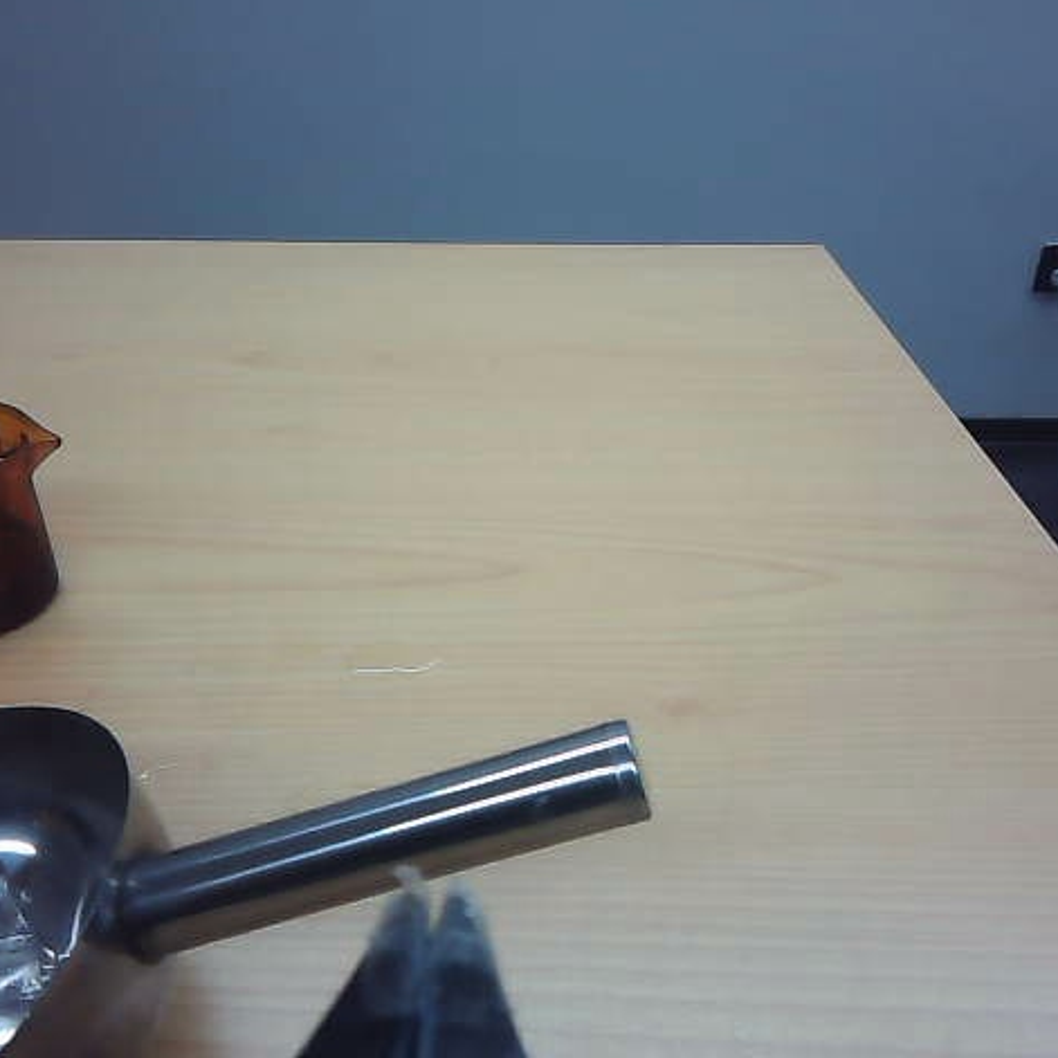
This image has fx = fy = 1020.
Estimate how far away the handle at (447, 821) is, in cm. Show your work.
Actual size ≈ 9.9 cm
Endpoints: (116, 915), (637, 768)
Size in the image = √((637 - 116)² + (915 - 768)²) = 541 px
Depth = focal length · actual size / size in the image = 1020 · 9.9 / 541 = 18.7 cm
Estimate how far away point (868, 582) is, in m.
0.370
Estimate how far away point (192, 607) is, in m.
0.352
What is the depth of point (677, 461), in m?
0.441
